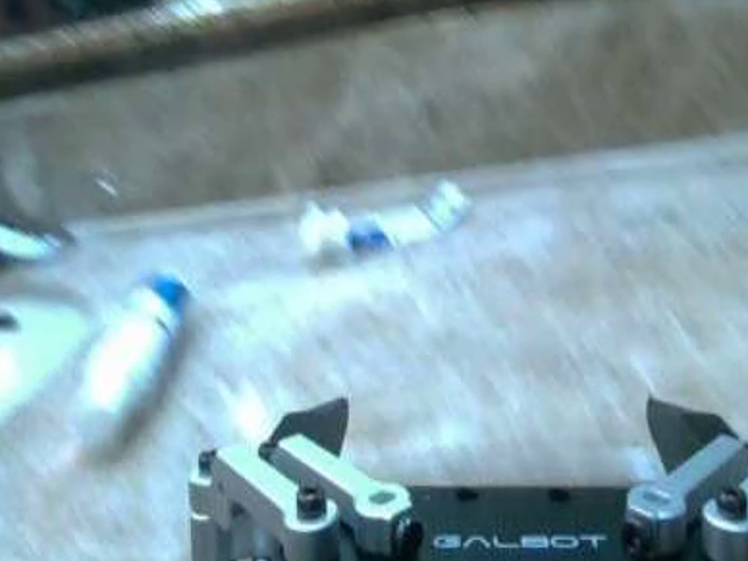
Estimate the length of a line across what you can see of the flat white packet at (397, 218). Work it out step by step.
True size ~ 15.9 cm
Endpoints: (296, 233), (466, 208)
Size in pixels = sqrt((466 - 296)**2 + (233 - 208)**2) = 172 px
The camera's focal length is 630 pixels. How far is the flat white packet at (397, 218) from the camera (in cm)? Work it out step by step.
Distance = focal length * true size / size in pixels = 630 * 15.9 / 172 = 58.2 cm
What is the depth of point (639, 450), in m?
0.317
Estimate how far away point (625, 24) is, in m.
0.619
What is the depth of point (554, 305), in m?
0.442
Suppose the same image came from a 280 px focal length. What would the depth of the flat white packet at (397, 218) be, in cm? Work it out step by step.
Distance = focal length * true size / size in pixels = 280 * 15.9 / 172 = 25.9 cm
